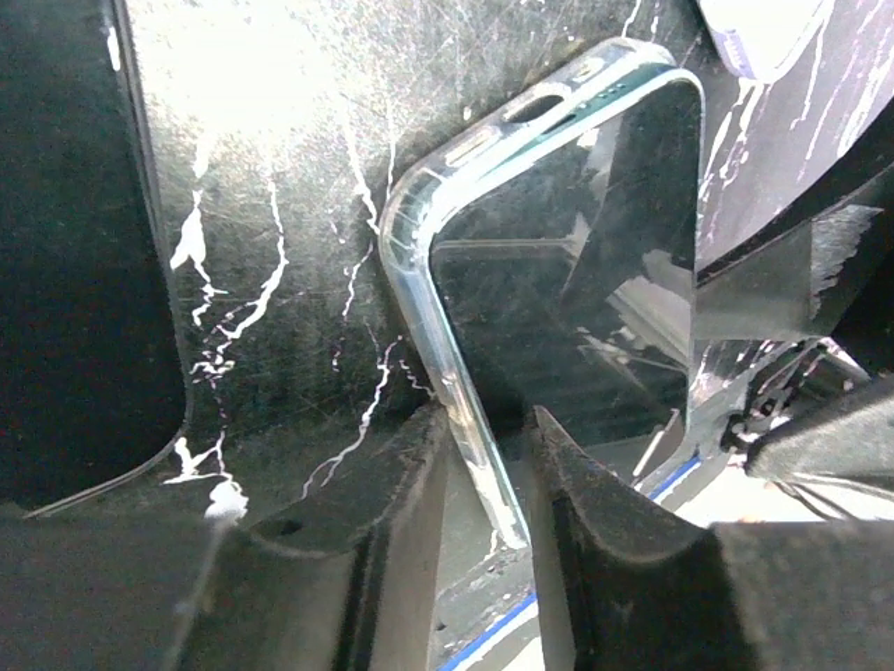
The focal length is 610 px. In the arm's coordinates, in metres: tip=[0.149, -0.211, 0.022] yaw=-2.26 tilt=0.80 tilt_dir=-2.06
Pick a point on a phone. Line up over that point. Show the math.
Phone: pixel (517, 210)
Going straight down, the gripper lands at: (482, 413)
Offset right in the picture ≈ 0.003 m
Offset up in the picture ≈ 0.058 m
Picture right, in the arm's axes = (cos(yaw), sin(yaw)) = (cos(-2.26), sin(-2.26)) = (-0.636, -0.772)
Picture up, in the arm's axes = (-sin(yaw), cos(yaw)) = (0.772, -0.636)
Move = offset right * picture right + offset up * picture up = 0.003 * (-0.636, -0.772) + 0.058 * (0.772, -0.636) = (0.043, -0.039) m
Target = tip + move = (0.149, -0.211) + (0.043, -0.039) = (0.192, -0.250) m
Length of the move = sqrt(0.043^2 + (-0.039)^2) = 0.058 m
Lined up already (within 0.02 m)? 0.058 >= 0.02, so no
